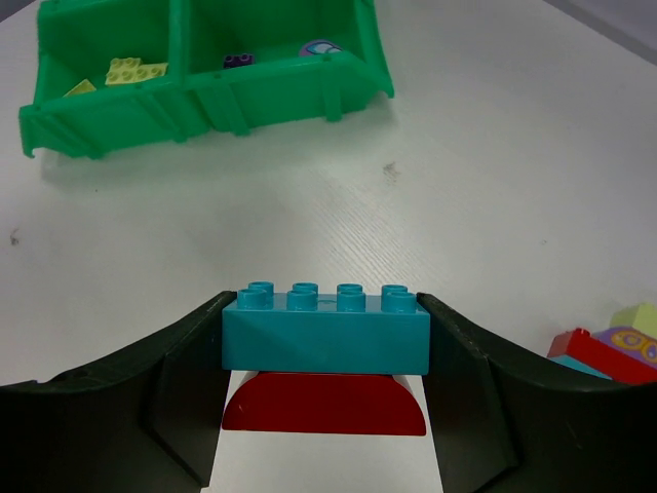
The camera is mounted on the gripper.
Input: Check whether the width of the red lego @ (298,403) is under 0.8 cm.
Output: no
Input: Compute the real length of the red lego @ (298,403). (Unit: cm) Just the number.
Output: 5.7
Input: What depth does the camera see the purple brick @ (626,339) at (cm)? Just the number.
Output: 26.6
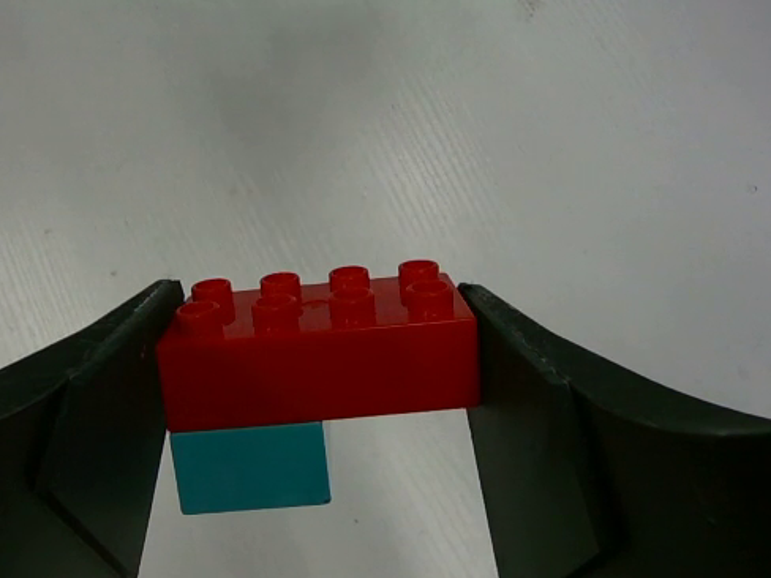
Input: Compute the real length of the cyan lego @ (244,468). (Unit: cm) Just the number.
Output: 3.1
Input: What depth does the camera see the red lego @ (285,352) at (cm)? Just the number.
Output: 12.2
